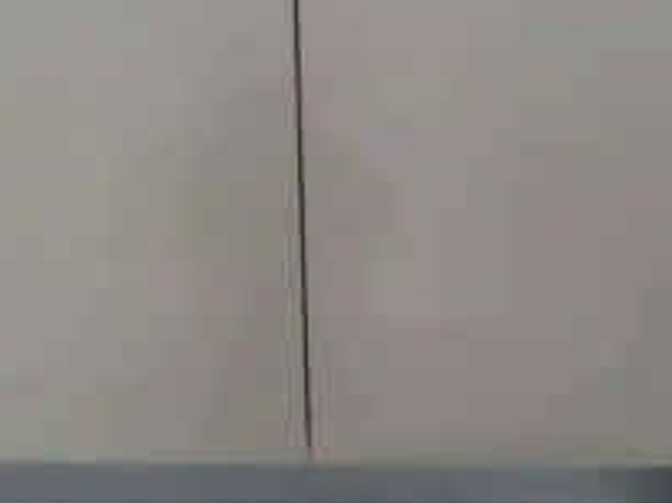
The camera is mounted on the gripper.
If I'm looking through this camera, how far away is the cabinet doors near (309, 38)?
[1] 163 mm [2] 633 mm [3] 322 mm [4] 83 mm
2
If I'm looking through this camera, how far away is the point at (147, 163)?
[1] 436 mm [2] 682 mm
2
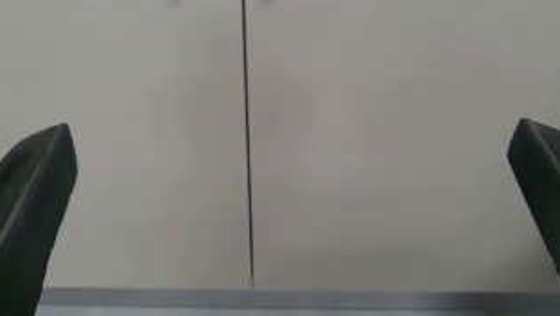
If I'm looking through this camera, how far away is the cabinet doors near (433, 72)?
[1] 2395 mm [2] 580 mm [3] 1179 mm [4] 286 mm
2
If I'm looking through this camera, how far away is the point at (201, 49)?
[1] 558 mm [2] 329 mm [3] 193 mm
1
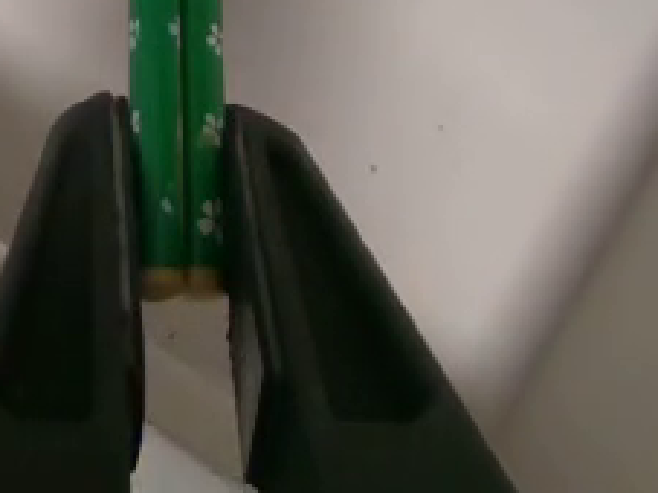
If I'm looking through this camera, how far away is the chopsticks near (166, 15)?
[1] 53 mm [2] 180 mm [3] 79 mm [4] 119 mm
4
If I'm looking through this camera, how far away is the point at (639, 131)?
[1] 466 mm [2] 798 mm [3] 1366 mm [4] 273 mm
1
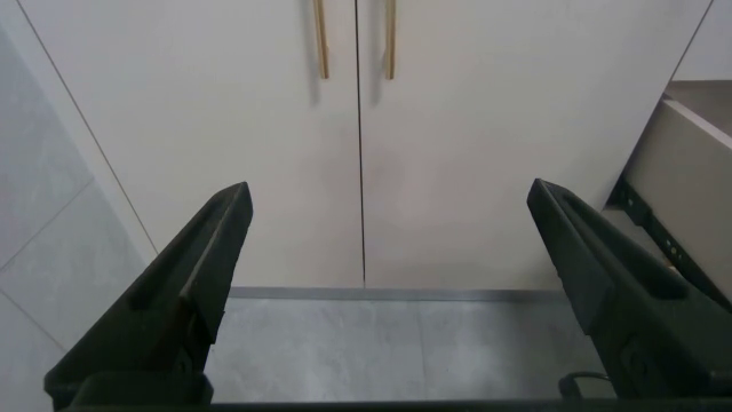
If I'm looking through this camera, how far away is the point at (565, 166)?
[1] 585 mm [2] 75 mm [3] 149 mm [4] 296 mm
1
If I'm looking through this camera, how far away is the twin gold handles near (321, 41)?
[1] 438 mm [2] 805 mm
1
